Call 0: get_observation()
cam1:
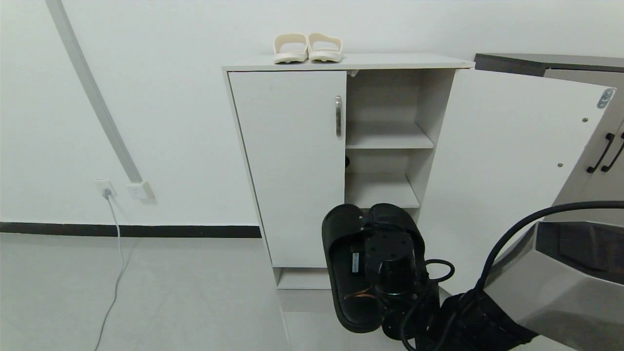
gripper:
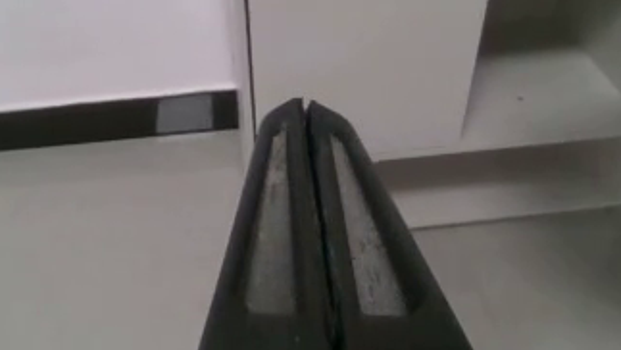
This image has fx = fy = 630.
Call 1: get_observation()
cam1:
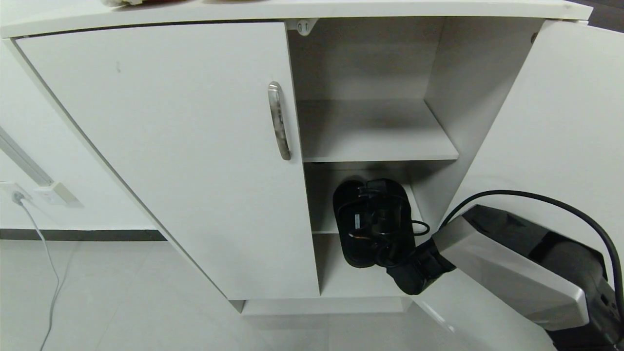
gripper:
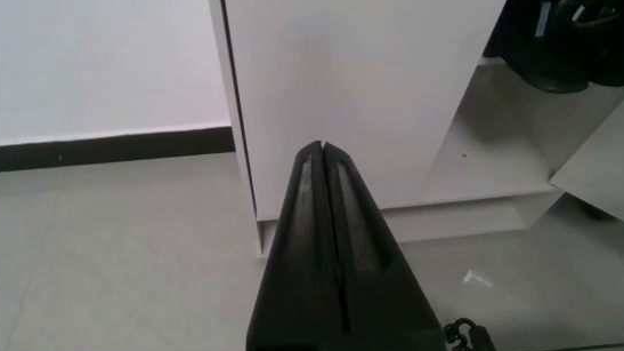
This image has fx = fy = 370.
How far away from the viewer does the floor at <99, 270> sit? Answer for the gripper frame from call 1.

0.535 m

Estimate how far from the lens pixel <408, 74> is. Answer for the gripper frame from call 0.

0.598 m

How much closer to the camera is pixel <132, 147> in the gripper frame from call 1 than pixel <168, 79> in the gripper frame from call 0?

0.181 m

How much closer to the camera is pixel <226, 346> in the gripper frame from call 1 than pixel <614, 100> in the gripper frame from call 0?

0.235 m

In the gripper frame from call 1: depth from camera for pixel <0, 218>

0.567 m

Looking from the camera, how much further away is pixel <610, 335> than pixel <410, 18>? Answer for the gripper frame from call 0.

0.117 m

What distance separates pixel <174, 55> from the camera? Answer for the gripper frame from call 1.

0.510 m

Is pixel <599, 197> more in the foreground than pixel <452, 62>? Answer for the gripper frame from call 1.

no

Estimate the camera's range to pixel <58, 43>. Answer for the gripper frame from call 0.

0.735 m

